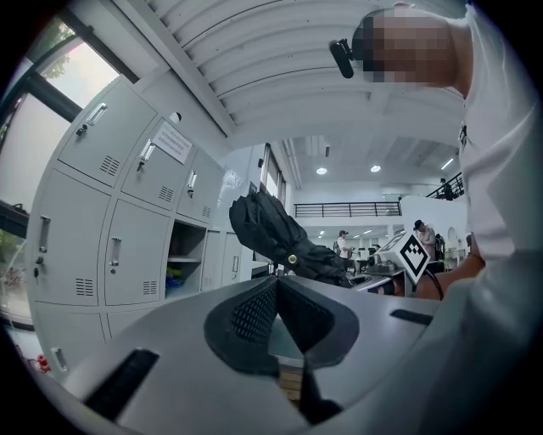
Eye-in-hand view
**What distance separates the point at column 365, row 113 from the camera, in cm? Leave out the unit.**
103.0

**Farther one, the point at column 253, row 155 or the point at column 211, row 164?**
point at column 253, row 155

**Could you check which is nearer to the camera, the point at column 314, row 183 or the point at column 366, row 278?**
point at column 366, row 278

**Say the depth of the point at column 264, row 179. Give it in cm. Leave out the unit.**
392.1

